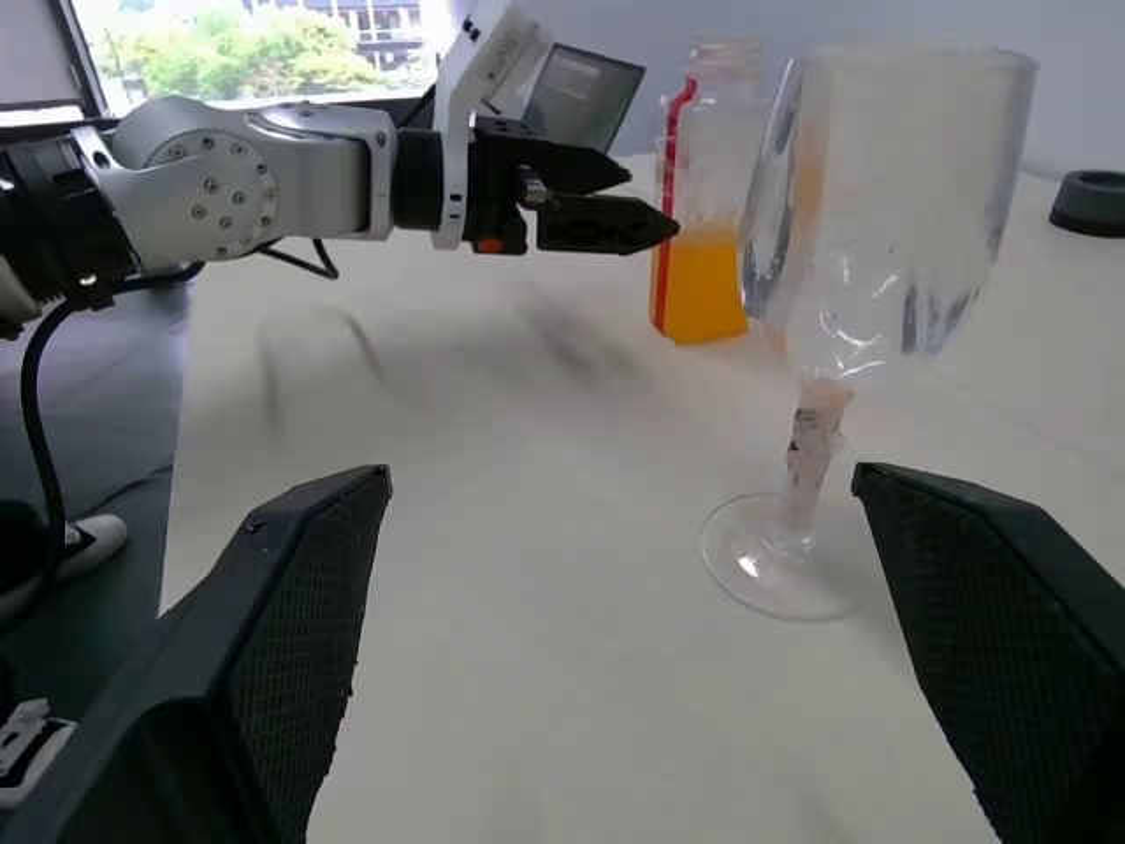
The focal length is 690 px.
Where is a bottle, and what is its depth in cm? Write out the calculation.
Location: (716, 118)
Edges: (691, 341), (721, 38)
Apparent span = sqrt((721 - 691)^2 + (341 - 38)^2) = 304 px
Actual span ≈ 15.7 cm
Distance = focal length * actual span / apparent span = 690 * 15.7 / 304 = 35.6 cm
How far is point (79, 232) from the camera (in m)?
0.272
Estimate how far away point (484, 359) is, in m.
0.399
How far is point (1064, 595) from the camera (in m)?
0.065
